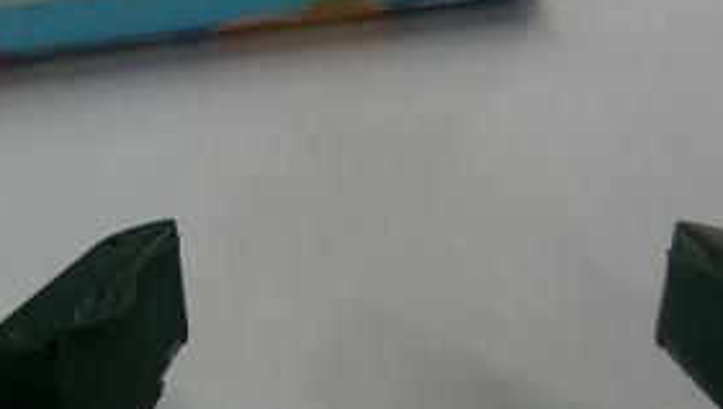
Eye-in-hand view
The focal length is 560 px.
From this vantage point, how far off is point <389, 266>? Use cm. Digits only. 14.5
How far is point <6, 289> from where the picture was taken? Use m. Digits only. 0.140
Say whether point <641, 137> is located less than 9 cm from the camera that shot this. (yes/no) no
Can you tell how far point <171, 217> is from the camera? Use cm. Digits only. 15.3
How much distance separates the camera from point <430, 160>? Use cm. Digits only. 16.5
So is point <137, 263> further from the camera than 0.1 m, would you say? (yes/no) no
